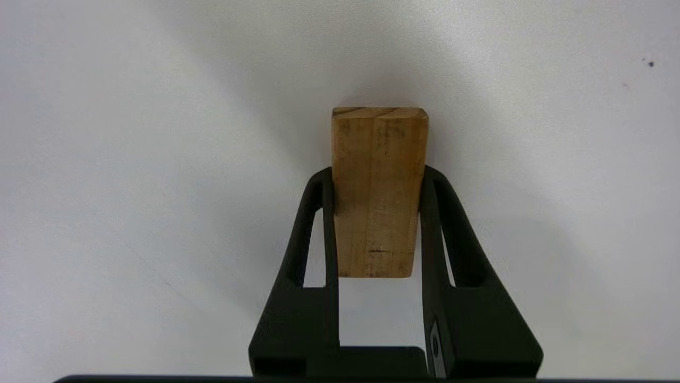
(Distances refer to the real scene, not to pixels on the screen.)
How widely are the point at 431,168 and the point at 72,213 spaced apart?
0.137m

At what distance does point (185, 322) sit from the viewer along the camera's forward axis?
15.0 centimetres

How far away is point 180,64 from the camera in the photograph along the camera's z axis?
0.109 metres

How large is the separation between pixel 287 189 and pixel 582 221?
117 mm

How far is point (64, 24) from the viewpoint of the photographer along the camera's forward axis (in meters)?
0.104

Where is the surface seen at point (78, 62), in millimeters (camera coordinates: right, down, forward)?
(-83, -42, 108)

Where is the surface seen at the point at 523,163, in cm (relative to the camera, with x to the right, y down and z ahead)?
(6.7, -1.2, 12.6)

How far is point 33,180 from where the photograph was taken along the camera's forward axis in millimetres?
123

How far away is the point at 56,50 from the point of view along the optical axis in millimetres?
107

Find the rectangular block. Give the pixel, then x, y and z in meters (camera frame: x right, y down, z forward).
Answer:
[379, 192], at (0.015, -0.001, 0.134)

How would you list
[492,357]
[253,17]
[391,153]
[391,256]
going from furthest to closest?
[391,256], [391,153], [253,17], [492,357]

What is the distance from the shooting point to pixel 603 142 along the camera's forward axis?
12.3 cm

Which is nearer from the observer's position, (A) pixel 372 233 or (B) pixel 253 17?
(B) pixel 253 17

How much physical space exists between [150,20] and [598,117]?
0.152 meters

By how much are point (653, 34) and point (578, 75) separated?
0.024 meters

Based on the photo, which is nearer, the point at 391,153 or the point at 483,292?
the point at 483,292

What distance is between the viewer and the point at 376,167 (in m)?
0.130

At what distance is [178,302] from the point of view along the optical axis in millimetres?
146
